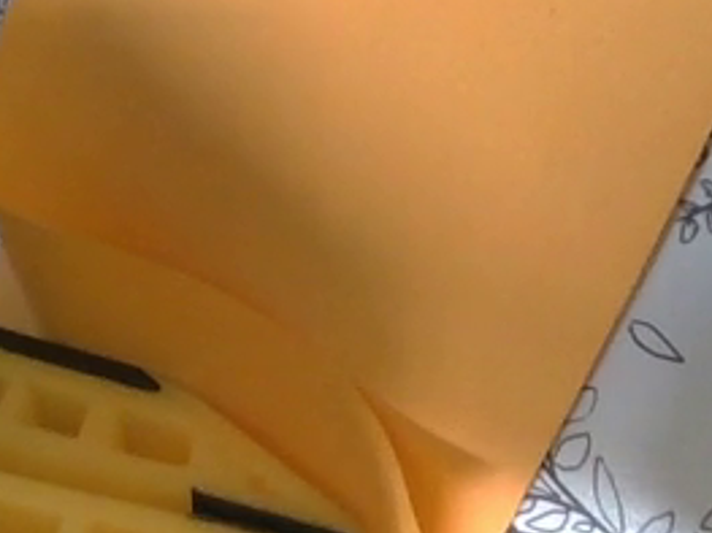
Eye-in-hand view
How far is the spot at pixel [188, 282] from me, looking through this camera in cm?
Answer:
13.7 cm
How far is the spot at pixel [117, 234] from me, looking through this camera in cm?
Answer:
14.4 cm
How far is the spot at pixel [448, 160] from me, looking through this camera in cm?
Answer:
11.2 cm
How far is the spot at pixel [345, 117] from me, looking through this camera in cm?
Answer:
11.9 cm
